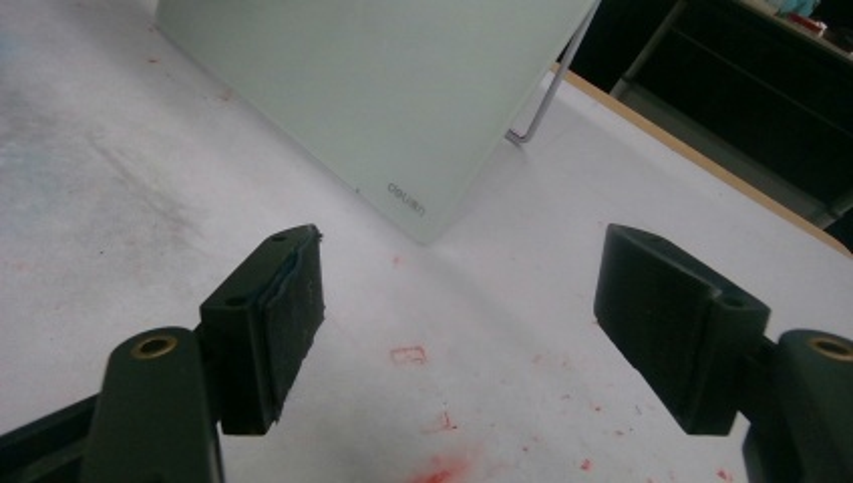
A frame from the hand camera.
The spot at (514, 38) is 3.5 in above the tabletop.
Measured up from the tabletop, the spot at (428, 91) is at 2.2 in.
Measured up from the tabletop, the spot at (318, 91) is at 1.1 in.
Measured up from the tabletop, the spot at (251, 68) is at 0.7 in.
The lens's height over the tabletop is 5.7 in.
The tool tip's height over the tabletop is 2.6 in.
